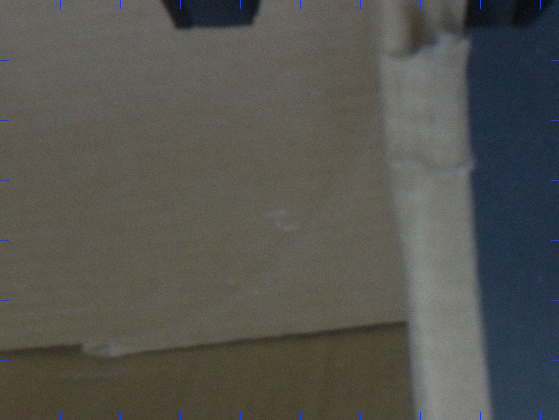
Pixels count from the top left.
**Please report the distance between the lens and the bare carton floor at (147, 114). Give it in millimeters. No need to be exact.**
~295 mm.

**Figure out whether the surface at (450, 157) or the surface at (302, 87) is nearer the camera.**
The surface at (450, 157).

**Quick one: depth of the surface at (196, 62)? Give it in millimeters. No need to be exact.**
~279 mm.

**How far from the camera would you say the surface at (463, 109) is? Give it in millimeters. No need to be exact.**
~91 mm.

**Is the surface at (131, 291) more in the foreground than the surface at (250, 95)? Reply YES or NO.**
NO.

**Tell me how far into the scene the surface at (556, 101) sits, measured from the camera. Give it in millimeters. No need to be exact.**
~413 mm.

